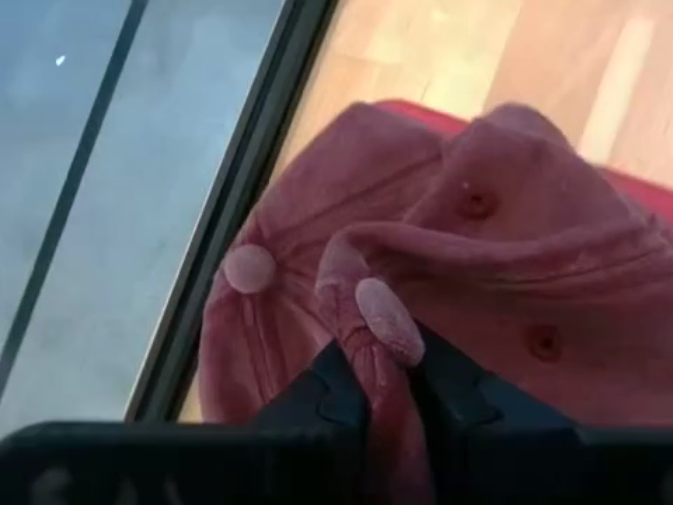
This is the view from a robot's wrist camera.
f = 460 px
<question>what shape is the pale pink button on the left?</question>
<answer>It's round.</answer>
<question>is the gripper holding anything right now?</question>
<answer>Yes, it's pinching a fold of a dusky red cap near its top button.</answer>
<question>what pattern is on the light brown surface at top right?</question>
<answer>wood-grain planks</answer>
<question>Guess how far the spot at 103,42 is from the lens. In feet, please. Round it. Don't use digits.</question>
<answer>Five feet.</answer>
